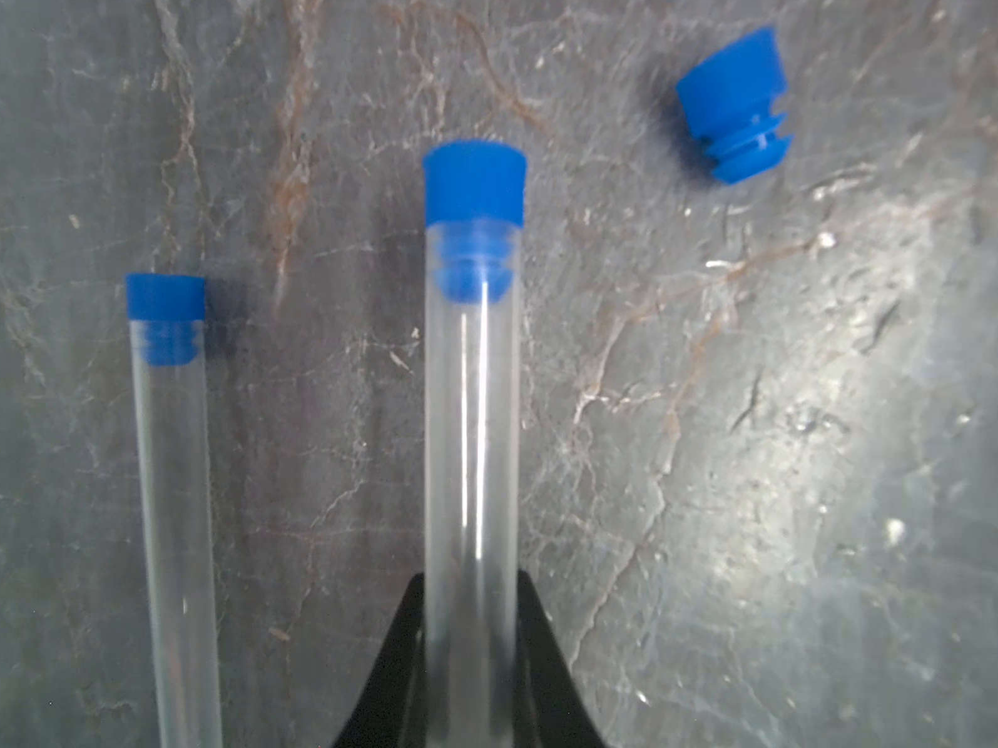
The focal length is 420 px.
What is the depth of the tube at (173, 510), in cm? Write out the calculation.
True span ≈ 1.7 cm
Opposite edges: (143, 512), (209, 509)
Apparent span = sqrt((209 - 143)^2 + (512 - 509)^2) = 66 px
Depth = focal length * true span / apparent span = 420 * 1.7 / 66 = 10.8 cm
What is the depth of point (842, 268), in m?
0.083
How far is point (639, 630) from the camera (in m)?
0.096
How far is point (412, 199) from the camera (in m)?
0.097
